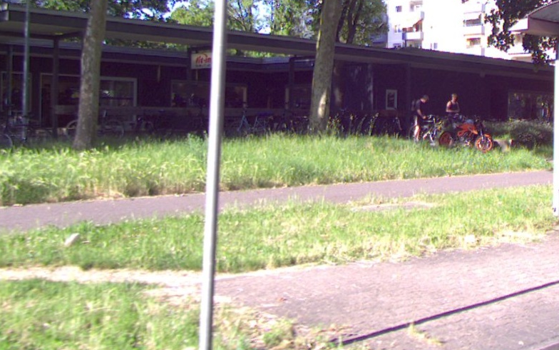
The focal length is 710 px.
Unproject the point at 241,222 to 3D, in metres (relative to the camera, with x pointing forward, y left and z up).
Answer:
(7.74, 0.39, -0.48)

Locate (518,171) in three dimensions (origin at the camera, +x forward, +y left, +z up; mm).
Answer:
(14736, -5109, 62)

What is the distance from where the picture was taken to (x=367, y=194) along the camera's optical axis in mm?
10198

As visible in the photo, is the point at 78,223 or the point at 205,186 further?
the point at 205,186

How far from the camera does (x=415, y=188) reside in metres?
11.0

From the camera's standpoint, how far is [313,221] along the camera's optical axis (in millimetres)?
7629

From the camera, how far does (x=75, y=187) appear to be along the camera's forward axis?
10.3m

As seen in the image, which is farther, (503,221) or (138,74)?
(138,74)

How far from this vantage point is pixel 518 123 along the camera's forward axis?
22.6 meters

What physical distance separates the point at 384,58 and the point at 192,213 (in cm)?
2304

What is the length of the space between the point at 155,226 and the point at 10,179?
358cm

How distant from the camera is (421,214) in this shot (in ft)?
27.2

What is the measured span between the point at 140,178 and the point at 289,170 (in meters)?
2.70

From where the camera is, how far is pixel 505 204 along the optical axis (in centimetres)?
884

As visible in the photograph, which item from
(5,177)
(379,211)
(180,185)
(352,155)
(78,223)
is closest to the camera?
(78,223)

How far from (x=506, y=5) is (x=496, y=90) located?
10.8 metres

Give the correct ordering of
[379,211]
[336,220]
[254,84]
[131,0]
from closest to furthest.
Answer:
[336,220], [379,211], [254,84], [131,0]

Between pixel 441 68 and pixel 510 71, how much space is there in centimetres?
549

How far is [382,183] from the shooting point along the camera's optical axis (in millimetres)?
11995

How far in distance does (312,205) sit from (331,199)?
332mm

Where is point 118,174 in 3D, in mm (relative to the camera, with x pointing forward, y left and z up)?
(10509, 2266, 23)

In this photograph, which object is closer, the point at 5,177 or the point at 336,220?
the point at 336,220

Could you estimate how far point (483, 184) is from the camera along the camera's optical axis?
36.8 feet
